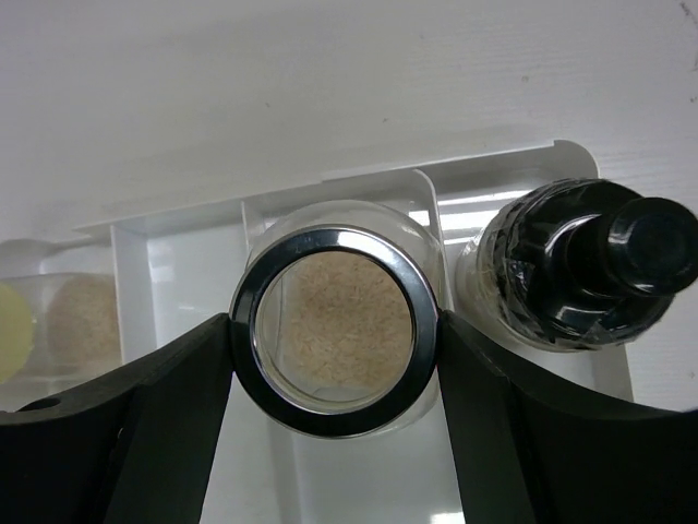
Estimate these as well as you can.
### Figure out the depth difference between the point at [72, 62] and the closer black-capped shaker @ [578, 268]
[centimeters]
Roughly 17.5 cm farther from the camera.

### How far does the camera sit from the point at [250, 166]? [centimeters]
27.1 cm, roughly.

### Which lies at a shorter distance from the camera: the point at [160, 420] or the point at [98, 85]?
The closer one is the point at [160, 420].

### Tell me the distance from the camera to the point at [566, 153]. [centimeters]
Estimated at 21.3 cm.

